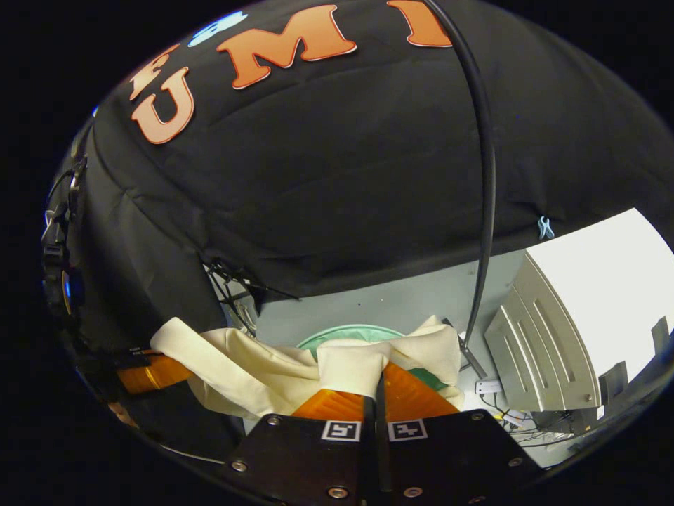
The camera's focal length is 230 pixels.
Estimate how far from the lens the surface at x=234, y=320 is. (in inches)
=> approximately 46.4in
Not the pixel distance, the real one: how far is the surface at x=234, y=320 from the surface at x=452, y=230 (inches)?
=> approximately 50.6in
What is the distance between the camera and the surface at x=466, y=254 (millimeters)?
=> approximately 985mm
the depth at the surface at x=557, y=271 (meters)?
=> approximately 0.290m
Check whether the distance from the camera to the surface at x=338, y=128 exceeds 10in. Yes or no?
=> yes
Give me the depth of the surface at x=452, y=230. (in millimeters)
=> approximately 896mm
